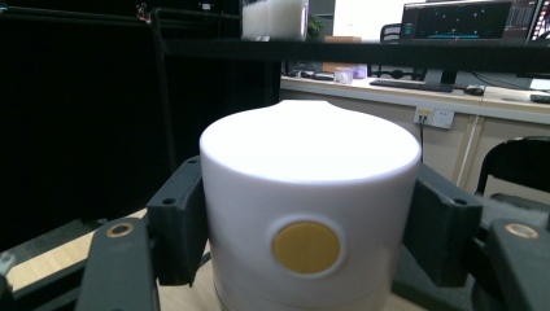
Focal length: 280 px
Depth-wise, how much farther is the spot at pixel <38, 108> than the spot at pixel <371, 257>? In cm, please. The spot at pixel <38, 108> is 101.8 centimeters farther back.
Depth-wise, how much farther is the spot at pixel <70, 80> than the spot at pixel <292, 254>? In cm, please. The spot at pixel <70, 80> is 107.4 centimeters farther back.
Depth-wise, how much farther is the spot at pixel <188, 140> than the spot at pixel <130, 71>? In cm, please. The spot at pixel <188, 140> is 34.0 centimeters farther back.
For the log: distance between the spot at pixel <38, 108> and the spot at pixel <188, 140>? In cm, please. Approximately 70.3 centimeters.
